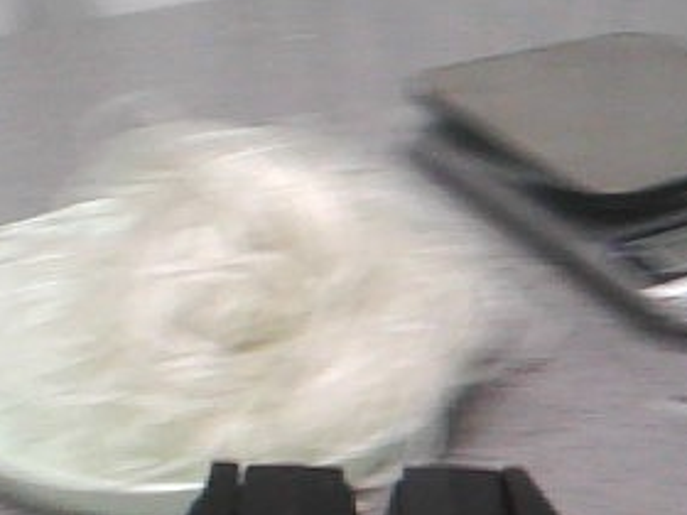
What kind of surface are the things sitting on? a plain grey surface
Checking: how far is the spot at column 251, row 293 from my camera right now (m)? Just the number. 0.327
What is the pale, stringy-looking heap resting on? a pale plate or shallow dish
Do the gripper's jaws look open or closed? slightly open, with a narrow gap
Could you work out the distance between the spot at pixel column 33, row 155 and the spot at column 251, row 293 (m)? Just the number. 0.257
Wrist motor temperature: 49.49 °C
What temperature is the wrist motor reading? The wrist motor is reading 49.49 °C.
